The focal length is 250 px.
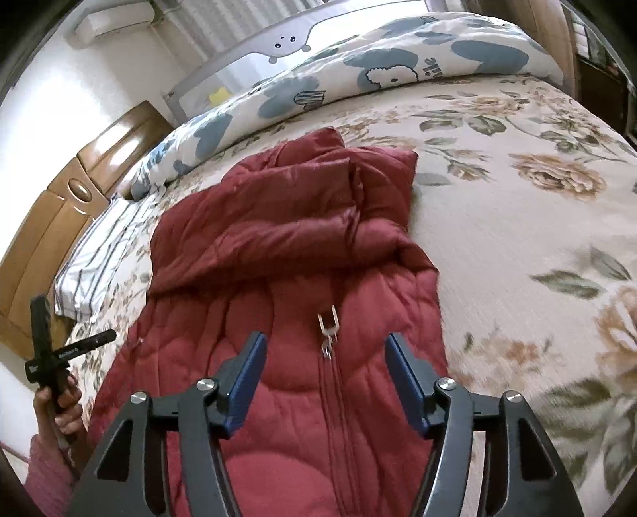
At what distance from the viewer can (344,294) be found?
0.704 feet

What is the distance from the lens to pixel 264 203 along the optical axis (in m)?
0.268

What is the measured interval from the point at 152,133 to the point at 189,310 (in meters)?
1.694

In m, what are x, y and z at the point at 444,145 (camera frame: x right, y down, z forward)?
(0.199, -0.211, 0.329)

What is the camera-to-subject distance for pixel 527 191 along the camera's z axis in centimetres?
21.9

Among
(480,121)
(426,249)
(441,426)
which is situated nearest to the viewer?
(441,426)

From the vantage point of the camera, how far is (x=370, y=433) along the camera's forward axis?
13.4cm

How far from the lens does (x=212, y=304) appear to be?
27.4 cm

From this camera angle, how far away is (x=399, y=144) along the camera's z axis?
37.2 cm

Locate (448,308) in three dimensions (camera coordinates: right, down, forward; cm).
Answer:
(10.9, 3.1, 19.3)

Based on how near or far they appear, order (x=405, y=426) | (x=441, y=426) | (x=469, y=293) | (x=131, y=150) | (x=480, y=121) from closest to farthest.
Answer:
(x=441, y=426)
(x=405, y=426)
(x=469, y=293)
(x=480, y=121)
(x=131, y=150)

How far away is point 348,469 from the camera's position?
124 millimetres

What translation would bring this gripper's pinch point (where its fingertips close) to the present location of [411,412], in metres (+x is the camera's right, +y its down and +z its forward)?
(0.031, 0.013, -0.056)

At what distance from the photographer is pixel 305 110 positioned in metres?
0.671

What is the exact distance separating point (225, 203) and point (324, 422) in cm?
27.0

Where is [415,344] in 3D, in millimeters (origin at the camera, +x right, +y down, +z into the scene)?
(62, 48, 153)

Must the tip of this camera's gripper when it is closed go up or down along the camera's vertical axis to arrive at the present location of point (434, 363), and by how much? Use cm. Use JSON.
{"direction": "down", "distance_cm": 2.2}

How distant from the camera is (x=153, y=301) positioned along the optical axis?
347mm

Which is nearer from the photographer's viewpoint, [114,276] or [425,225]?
[425,225]

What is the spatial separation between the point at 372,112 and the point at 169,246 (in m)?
0.528

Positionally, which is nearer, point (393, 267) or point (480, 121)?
point (393, 267)

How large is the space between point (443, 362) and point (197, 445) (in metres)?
0.145

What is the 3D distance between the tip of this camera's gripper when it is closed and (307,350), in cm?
7.4

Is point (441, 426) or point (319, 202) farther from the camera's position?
point (319, 202)

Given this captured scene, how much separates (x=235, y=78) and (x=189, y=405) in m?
1.724

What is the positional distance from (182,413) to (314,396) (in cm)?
13.0

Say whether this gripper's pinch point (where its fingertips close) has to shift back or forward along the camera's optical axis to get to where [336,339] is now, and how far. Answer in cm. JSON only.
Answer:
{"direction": "forward", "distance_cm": 6.3}
